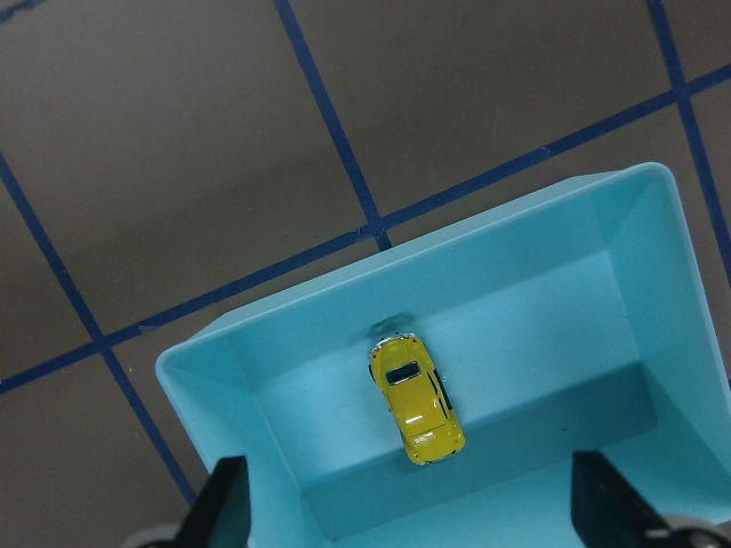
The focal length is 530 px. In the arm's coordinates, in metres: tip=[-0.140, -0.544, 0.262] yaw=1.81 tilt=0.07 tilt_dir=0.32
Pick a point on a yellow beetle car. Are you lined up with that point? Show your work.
Yellow beetle car: pixel (402, 368)
Where the gripper would land: (382, 296)
Error right in the image: about 0.013 m
Error up in the image: about -0.048 m
Image right, in the arm's axes = (cos(yaw), sin(yaw)) = (cos(1.81), sin(1.81)) = (-0.237, 0.972)
Image up, in the arm's axes = (-sin(yaw), cos(yaw)) = (-0.972, -0.237)
Move = error right * image right + error up * image up = 0.013 * (-0.237, 0.972) + (-0.048) * (-0.972, -0.237) = (0.044, 0.024) m
Goal = tip + move = (-0.140, -0.544) + (0.044, 0.024) = (-0.096, -0.520) m
Distance to move = sqrt(0.044^2 + 0.024^2) = 0.050 m
Lined up (within 0.02 m)? 0.050 >= 0.02, so no
